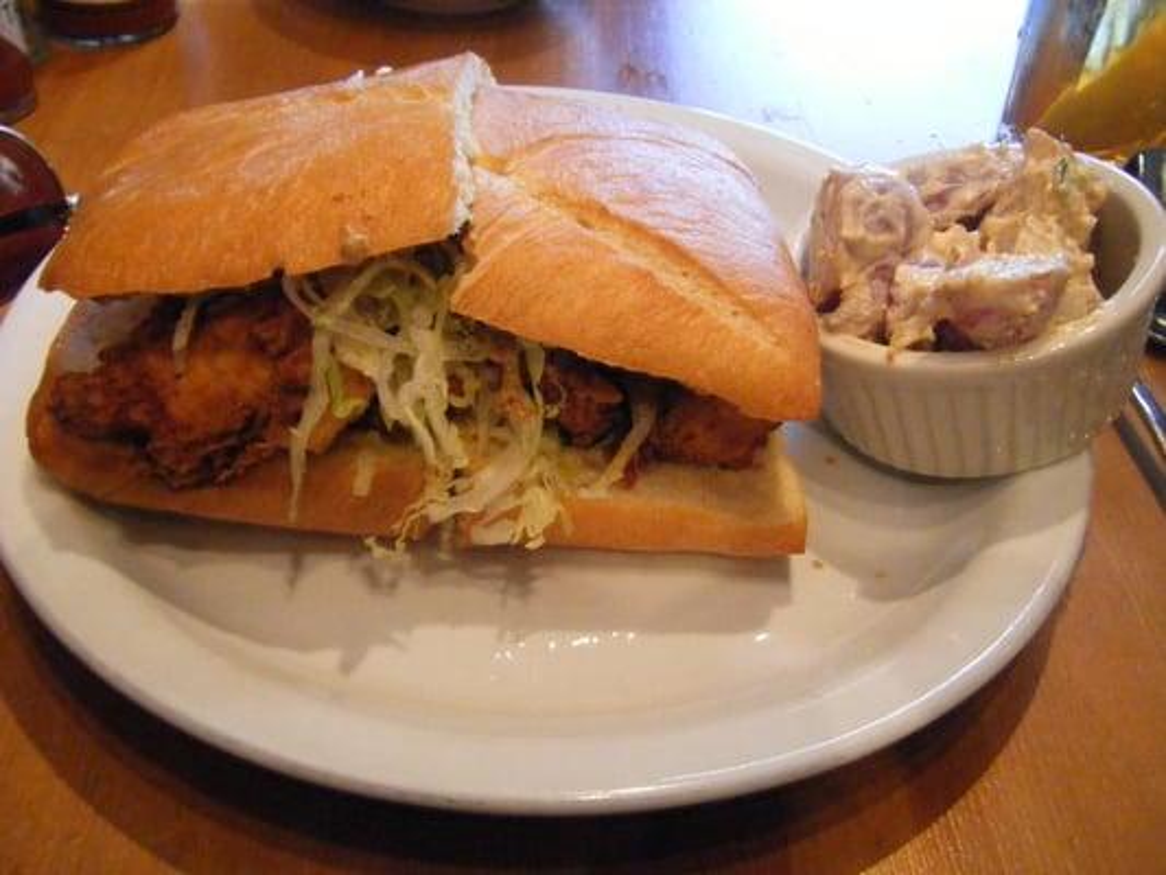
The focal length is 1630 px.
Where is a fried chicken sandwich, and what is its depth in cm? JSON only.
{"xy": [436, 324], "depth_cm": 37.4}
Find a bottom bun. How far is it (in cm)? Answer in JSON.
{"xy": [401, 484], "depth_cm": 38.0}
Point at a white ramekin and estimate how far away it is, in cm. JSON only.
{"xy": [1016, 379], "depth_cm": 36.2}
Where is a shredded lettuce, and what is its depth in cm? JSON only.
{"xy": [436, 397], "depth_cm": 37.4}
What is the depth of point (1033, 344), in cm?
36.1
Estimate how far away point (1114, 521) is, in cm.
40.4
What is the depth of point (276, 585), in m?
0.37
